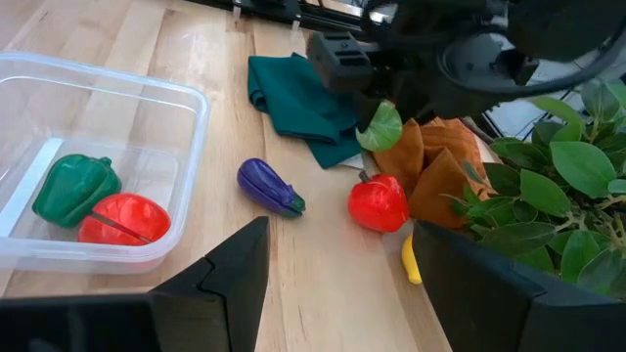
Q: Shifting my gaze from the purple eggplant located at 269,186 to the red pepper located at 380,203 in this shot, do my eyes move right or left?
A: Right
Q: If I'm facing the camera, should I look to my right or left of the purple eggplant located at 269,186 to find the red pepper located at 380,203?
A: Left
